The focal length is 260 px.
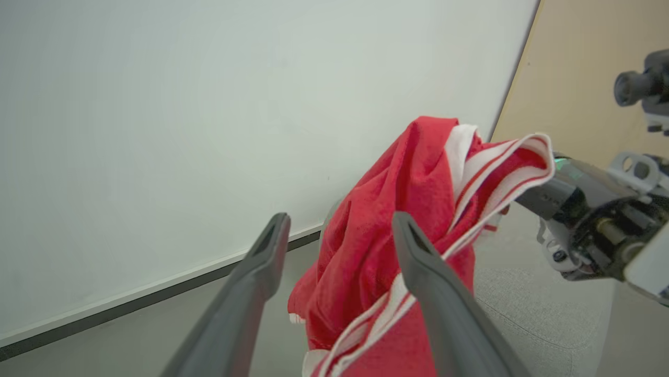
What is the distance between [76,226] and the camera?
49.7 centimetres

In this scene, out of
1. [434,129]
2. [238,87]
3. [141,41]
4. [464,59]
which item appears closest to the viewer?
[434,129]

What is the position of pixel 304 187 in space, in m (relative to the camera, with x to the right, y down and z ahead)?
(-0.102, -0.041, 0.849)

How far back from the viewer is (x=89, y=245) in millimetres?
524

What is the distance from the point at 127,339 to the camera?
60.2cm

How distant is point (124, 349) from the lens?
58.1 cm

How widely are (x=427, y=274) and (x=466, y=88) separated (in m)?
1.410

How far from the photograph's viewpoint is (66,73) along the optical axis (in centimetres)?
40.4

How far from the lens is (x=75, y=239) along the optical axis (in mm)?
503

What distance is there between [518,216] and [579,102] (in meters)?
0.723

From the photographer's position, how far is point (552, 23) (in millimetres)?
925

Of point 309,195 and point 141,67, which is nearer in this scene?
point 141,67

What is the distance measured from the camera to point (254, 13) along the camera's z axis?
54.8 cm

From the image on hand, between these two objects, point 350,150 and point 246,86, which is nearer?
point 246,86

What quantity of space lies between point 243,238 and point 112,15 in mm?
576

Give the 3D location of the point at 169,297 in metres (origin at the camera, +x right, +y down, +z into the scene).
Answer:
(-0.456, 0.269, 0.688)

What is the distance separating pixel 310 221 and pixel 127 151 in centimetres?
56.4

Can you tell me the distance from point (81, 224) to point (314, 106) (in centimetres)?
61.6

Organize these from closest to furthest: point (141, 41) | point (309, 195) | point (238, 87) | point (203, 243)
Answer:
point (141, 41) < point (238, 87) < point (203, 243) < point (309, 195)

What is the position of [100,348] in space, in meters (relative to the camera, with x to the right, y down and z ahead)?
(-0.559, 0.356, 0.573)

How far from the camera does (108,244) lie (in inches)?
21.57

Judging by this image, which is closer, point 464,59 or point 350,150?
point 350,150

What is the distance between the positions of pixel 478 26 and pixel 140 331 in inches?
62.95
